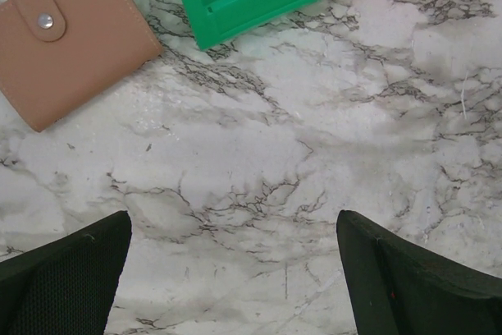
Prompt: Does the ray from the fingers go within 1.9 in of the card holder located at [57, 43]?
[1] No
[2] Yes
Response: [1]

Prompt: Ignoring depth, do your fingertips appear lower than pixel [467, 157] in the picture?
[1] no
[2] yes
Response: [2]

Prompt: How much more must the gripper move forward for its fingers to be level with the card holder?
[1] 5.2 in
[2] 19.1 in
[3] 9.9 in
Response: [1]

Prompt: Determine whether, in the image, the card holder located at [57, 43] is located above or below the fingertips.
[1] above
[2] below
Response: [1]

